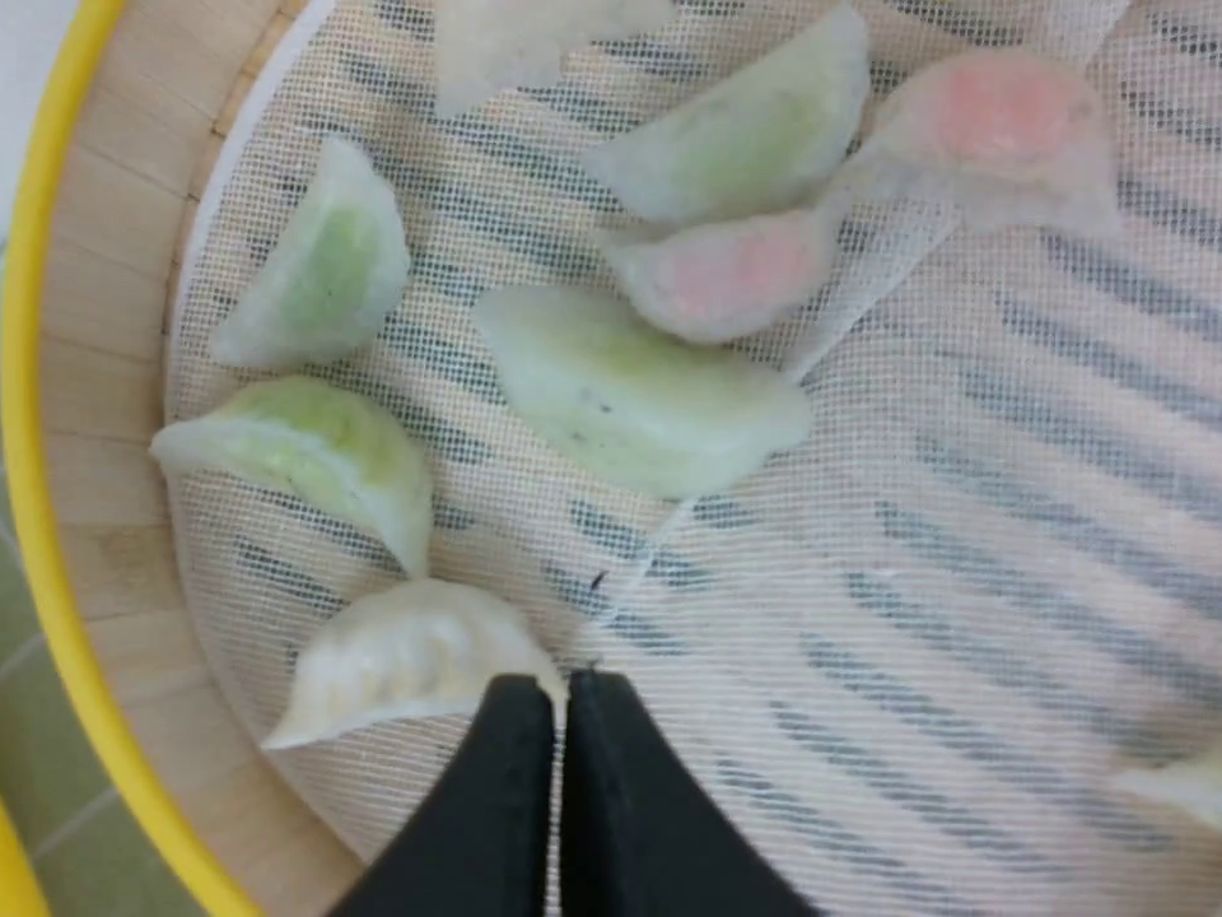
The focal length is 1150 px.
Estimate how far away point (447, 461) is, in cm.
21.7
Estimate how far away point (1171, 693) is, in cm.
18.8
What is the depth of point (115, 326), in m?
0.20
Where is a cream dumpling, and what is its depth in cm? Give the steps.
Pixel: (397, 655)
Endpoints: (294, 668), (541, 647)
Apparent size = sqrt((541 - 294)**2 + (668 - 647)**2) = 248 px
Real size ~ 4.5 cm
Depth = focal length * real size / apparent size = 1150 * 4.5 / 248 = 20.9 cm
